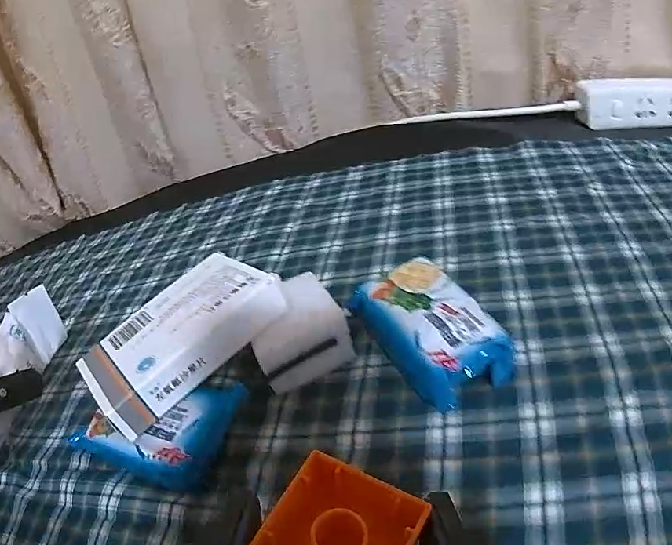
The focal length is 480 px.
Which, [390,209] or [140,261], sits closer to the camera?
[390,209]

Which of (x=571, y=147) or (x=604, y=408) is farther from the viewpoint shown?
(x=571, y=147)

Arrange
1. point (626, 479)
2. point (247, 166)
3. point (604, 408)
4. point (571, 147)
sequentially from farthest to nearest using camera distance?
point (247, 166)
point (571, 147)
point (604, 408)
point (626, 479)

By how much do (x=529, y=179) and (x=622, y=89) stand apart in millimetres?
174

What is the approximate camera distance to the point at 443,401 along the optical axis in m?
0.191

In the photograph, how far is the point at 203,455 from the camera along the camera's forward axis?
0.629 feet

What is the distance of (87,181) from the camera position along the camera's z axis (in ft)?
1.821

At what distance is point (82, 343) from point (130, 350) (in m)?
0.147

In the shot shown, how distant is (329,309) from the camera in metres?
0.228

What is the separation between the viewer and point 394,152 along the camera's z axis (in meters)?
0.449

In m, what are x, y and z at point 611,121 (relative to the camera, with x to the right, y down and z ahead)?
(0.261, -0.160, 0.399)

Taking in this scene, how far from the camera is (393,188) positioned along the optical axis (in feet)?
1.265

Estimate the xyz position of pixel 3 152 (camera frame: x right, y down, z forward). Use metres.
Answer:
(-0.420, -0.180, 0.506)

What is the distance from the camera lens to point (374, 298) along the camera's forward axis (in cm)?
23.4

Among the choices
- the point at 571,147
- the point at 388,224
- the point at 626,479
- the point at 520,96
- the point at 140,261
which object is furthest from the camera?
the point at 520,96

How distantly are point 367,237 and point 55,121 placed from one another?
1.395 ft

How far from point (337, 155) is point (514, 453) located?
36.6 centimetres

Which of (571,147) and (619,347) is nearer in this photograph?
(619,347)

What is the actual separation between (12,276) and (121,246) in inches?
8.12

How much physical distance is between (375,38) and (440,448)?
0.390m

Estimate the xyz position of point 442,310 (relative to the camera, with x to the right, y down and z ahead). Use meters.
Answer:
(0.048, 0.016, 0.213)

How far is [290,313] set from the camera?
23.2 cm

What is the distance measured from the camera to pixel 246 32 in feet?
1.438
